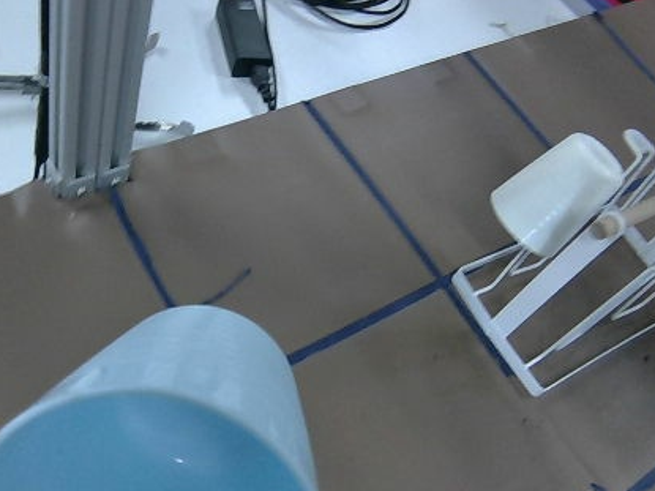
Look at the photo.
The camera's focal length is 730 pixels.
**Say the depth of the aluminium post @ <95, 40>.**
48.2 cm

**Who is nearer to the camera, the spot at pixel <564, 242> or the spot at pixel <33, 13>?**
the spot at pixel <564, 242>

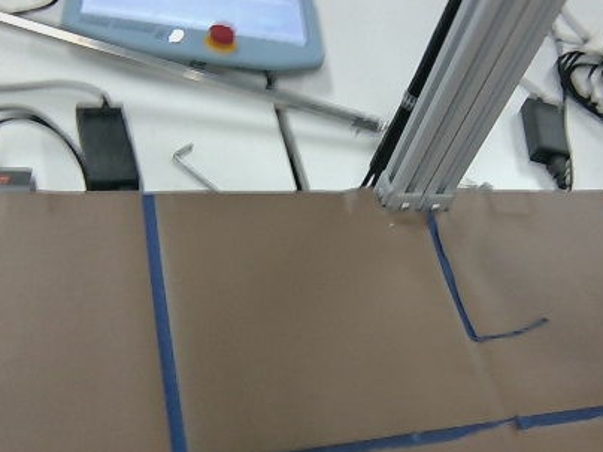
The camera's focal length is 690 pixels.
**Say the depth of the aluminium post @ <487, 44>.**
48.5 cm

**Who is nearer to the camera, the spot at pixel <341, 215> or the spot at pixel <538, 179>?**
the spot at pixel <341, 215>

